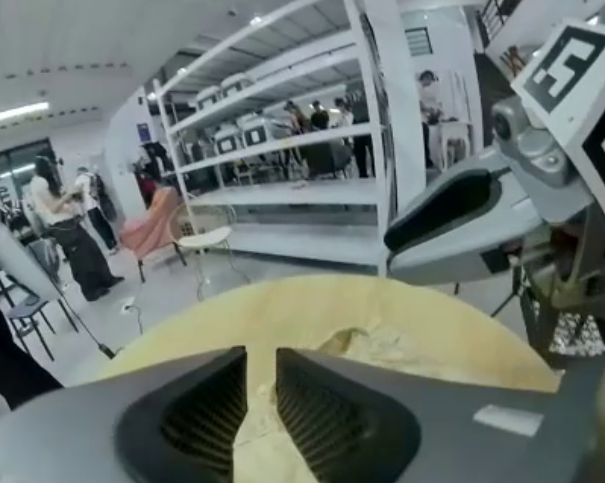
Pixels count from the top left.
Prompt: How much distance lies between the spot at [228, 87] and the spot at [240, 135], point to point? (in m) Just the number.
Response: 0.460

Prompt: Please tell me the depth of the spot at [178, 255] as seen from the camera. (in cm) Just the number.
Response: 265.3

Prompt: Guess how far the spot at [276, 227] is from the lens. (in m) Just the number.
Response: 2.478

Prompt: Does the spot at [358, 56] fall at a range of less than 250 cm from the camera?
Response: yes

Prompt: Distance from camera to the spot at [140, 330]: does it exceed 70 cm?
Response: yes

